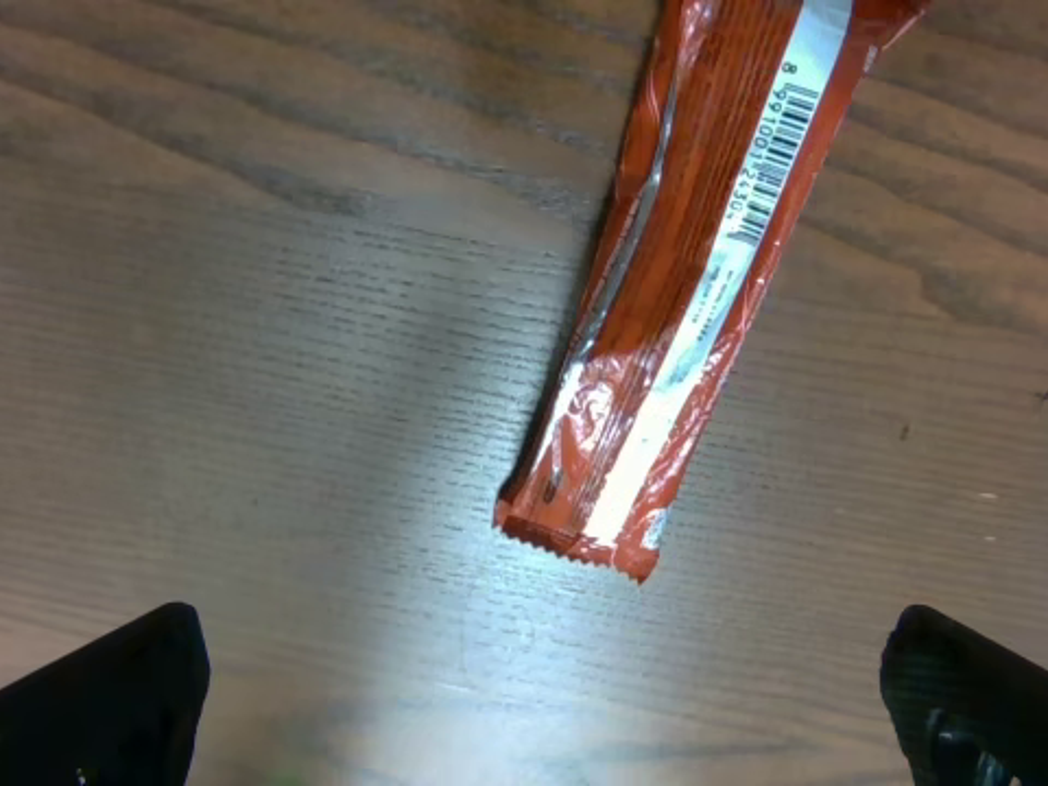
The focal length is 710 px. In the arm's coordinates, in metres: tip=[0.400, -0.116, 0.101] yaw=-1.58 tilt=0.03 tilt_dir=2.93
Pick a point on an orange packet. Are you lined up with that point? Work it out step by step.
Orange packet: at (758, 62)
Where the gripper would land: (542, 326)
Error right in the picture ~ 0.040 m
Error up in the picture ~ 0.068 m
Picture right, in the arm's axes = (cos(yaw), sin(yaw)) = (cos(-1.58), sin(-1.58)) = (-0.009, -1.000)
Picture up, in the arm's axes = (-sin(yaw), cos(yaw)) = (1.000, -0.009)
Move = error right * picture right + error up * picture up = 0.040 * (-0.009, -1.000) + 0.068 * (1.000, -0.009) = (0.068, -0.041) m
New position = tip + move = (0.400, -0.116) + (0.068, -0.041) = (0.468, -0.157) m
Distance to move = sqrt(0.068**2 + (-0.041)**2) = 0.079 m
Lined up (within 0.02 m)? 0.079 >= 0.02, so no
